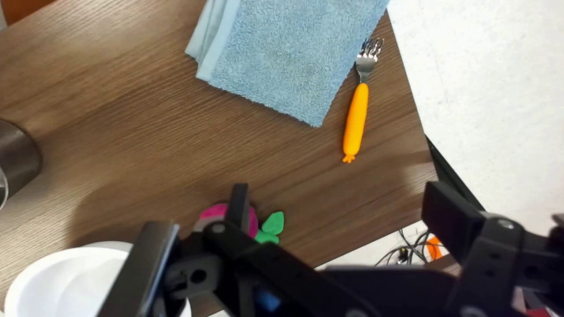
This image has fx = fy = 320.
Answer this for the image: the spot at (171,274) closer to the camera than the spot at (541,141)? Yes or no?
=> Yes
